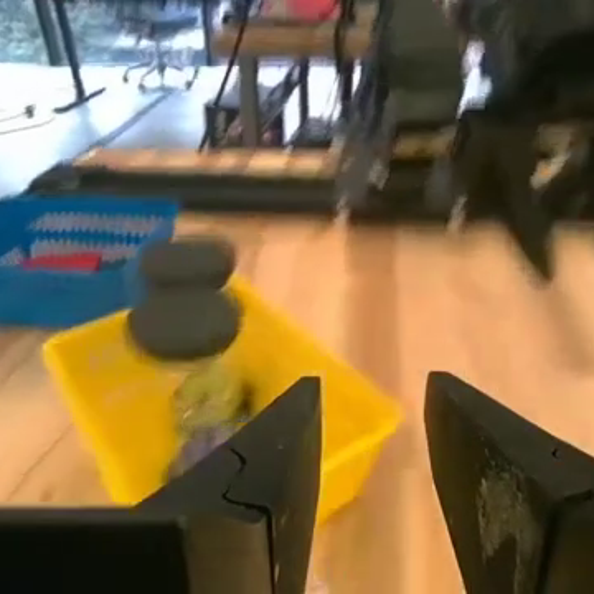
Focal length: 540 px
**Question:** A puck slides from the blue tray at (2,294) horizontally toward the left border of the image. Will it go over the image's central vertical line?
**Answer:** no

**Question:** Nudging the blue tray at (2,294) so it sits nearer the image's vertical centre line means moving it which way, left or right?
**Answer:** right

